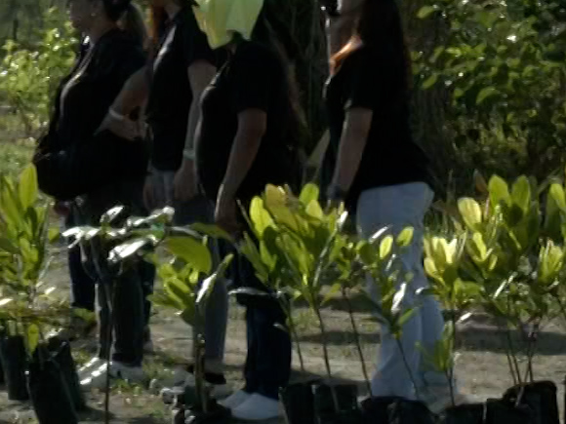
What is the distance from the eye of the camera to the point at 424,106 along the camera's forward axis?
12565mm

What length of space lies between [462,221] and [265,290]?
2.83 feet

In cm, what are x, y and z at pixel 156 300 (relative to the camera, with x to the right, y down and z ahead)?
(-41, 29, 686)

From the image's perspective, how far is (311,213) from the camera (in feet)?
21.9

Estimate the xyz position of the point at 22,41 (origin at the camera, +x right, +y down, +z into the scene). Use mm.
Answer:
(-2952, -1942, 24153)

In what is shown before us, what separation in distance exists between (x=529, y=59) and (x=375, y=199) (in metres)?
3.86

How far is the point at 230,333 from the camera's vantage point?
9761 mm

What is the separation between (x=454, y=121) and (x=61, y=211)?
13.4 feet

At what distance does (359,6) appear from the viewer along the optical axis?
716 centimetres

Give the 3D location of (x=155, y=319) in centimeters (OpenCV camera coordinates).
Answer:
(-61, 52, 1025)

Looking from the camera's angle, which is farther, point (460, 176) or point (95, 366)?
point (460, 176)

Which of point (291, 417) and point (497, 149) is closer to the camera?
point (291, 417)

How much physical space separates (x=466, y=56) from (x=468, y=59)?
0.08ft

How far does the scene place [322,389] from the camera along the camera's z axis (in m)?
6.77

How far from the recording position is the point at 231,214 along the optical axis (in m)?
7.44

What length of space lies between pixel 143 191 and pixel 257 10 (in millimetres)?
1340

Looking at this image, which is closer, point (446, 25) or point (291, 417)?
point (291, 417)

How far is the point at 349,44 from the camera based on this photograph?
727 cm

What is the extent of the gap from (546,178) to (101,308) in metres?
3.80

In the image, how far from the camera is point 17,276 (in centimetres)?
698

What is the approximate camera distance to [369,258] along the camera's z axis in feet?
22.1
